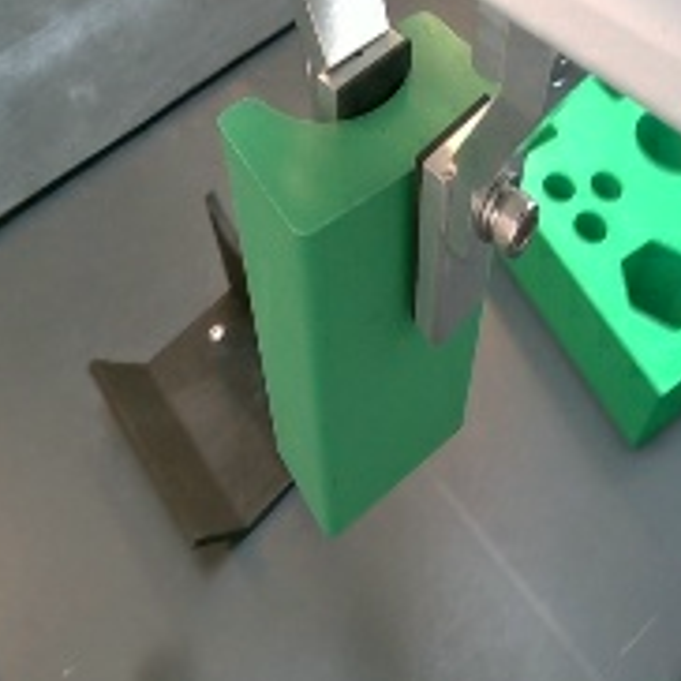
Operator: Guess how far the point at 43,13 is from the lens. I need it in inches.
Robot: Estimated at 19 inches.
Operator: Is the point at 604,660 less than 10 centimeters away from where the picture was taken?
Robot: no
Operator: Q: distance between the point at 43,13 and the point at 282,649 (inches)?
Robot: Best guess: 16 inches.
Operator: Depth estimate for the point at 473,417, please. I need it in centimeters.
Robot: Depth: 37 centimeters.
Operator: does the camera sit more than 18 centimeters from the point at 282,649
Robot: yes
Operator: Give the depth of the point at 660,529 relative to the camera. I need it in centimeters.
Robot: Around 33 centimeters.
